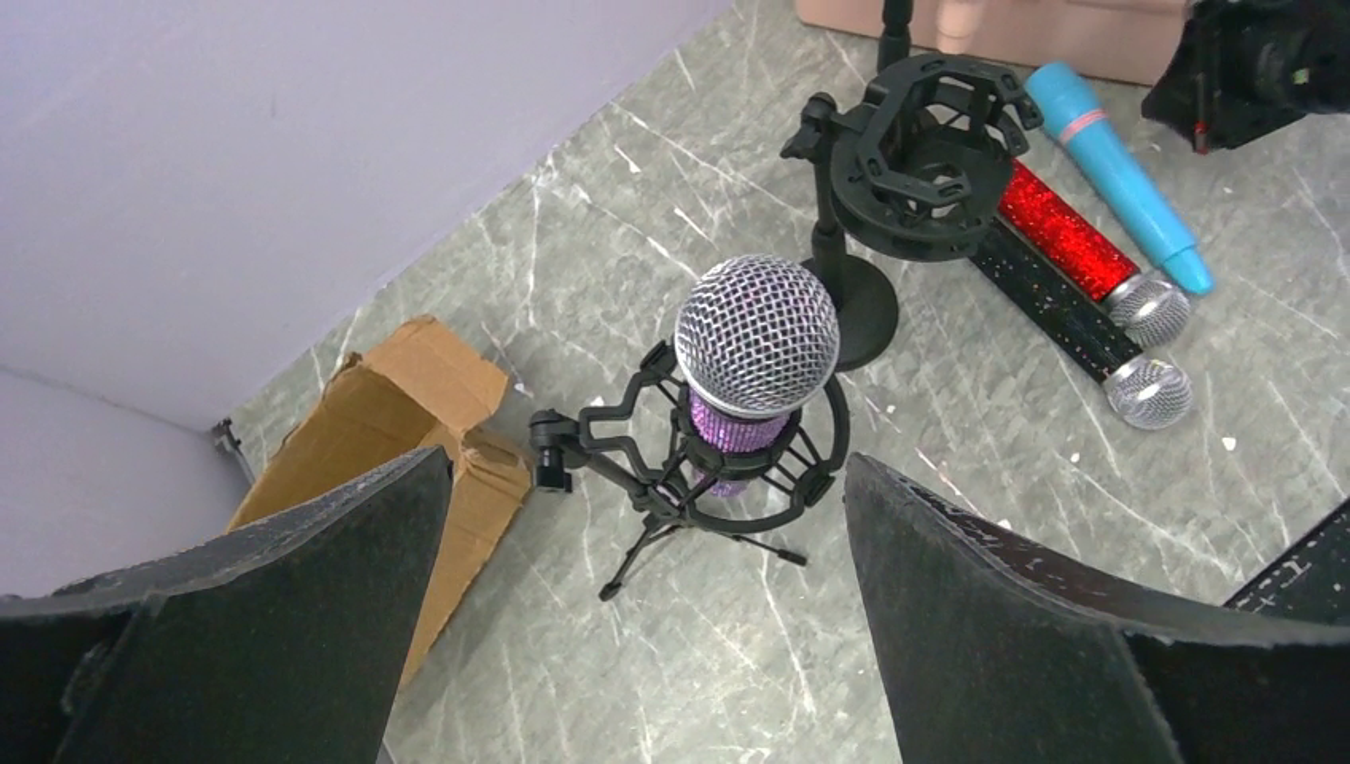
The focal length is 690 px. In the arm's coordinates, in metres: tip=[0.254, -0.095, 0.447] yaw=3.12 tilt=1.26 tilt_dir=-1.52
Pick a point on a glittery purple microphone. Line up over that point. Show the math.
Glittery purple microphone: pixel (755, 335)
Spot straight below the gripper: (791, 600)
Error right in the image ≈ 0.021 m (as if seen from straight overhead; perspective puts the point's pixel left of the landing spot)
Error up in the image ≈ 0.048 m
Image right, in the arm's axes = (cos(yaw), sin(yaw)) = (cos(3.12), sin(3.12)) = (-1.000, 0.022)
Image up, in the arm's axes = (-sin(yaw), cos(yaw)) = (-0.022, -1.000)
Move = error right · image right + error up · image up = 0.021 · (-1.000, 0.022) + 0.048 · (-0.022, -1.000) = (-0.022, -0.048) m
Target = tip + move = (0.254, -0.095) + (-0.022, -0.048) = (0.232, -0.143) m
Length of the move = √((-0.022)² + (-0.048)²) = 0.053 m
Lined up to begin with (within 0.02 m)? 0.053 ≥ 0.02, so no
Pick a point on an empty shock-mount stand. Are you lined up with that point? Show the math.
Empty shock-mount stand: pixel (924, 144)
Spot straight below the gripper: (791, 600)
Error right in the image ≈ 0.103 m
Error up in the image ≈ 0.223 m
Image right, in the arm's axes = (cos(yaw), sin(yaw)) = (cos(3.12), sin(3.12)) = (-1.000, 0.022)
Image up, in the arm's axes = (-sin(yaw), cos(yaw)) = (-0.022, -1.000)
Move = error right · image right + error up · image up = 0.103 · (-1.000, 0.022) + 0.223 · (-0.022, -1.000) = (-0.108, -0.221) m
Target = tip + move = (0.254, -0.095) + (-0.108, -0.221) = (0.146, -0.316) m
Length of the move = √((-0.108)² + (-0.221)²) = 0.246 m
Lined up (within 0.02 m)? 0.246 ≥ 0.02, so no
